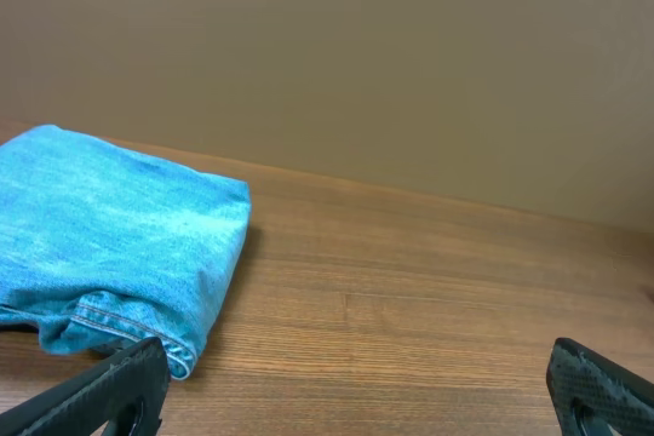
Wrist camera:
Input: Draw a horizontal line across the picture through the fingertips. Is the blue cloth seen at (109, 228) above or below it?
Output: Above
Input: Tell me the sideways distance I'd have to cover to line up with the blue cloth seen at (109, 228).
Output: Left by 20.1 cm
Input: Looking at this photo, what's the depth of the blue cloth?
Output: Roughly 31.1 cm
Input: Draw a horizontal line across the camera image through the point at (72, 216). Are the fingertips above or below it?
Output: Below
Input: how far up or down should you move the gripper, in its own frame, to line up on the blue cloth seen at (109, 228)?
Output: Down by 7.1 cm
